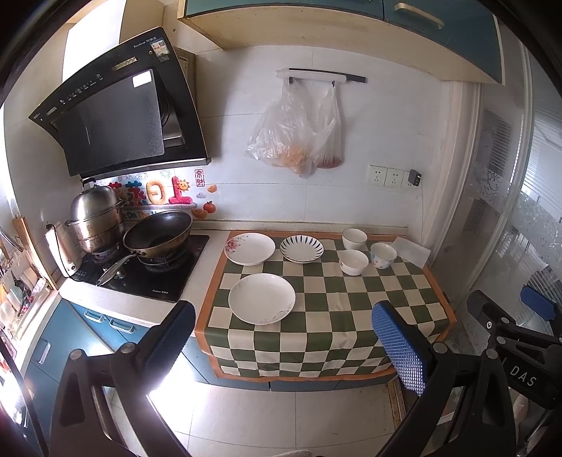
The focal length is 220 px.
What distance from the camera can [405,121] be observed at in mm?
698

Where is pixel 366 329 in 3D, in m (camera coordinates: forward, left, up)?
(0.571, -0.252, -0.276)

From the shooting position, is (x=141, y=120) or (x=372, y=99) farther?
(x=372, y=99)

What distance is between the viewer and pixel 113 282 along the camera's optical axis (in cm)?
66.7

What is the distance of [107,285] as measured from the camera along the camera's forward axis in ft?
2.130

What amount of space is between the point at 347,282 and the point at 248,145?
60.5 cm

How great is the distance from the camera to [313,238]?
923 mm

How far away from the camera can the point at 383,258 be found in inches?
32.59

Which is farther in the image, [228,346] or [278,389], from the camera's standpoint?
[278,389]

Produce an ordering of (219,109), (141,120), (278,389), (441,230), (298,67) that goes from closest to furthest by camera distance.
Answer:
(141,120) → (298,67) → (219,109) → (441,230) → (278,389)

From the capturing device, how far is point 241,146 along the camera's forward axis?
0.800 metres

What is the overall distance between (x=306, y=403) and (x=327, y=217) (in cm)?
104.2

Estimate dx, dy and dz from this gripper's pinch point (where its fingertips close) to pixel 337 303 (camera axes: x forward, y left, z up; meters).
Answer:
(0.533, -0.178, -0.179)

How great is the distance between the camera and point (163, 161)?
72.9 centimetres

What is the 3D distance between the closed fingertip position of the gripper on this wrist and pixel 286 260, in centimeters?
71.4

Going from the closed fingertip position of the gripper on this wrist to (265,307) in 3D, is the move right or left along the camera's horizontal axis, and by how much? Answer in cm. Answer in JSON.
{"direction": "left", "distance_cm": 5.5}

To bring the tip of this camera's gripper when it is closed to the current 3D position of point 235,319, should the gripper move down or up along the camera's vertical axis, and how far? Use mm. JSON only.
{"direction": "down", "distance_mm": 209}

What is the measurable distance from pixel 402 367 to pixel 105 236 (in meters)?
1.035

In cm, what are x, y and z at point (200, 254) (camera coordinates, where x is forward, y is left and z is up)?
(85.7, 34.5, -6.8)

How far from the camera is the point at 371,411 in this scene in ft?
2.836

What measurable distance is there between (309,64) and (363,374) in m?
1.225

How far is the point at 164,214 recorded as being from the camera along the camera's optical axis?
849 millimetres

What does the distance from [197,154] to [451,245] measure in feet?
3.750

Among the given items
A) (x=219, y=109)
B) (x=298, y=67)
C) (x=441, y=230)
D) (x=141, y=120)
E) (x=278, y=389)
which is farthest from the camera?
(x=278, y=389)

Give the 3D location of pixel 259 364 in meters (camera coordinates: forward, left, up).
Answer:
(0.623, 0.077, -0.420)

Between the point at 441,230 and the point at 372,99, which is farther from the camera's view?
the point at 441,230

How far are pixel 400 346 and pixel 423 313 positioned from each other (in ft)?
2.338
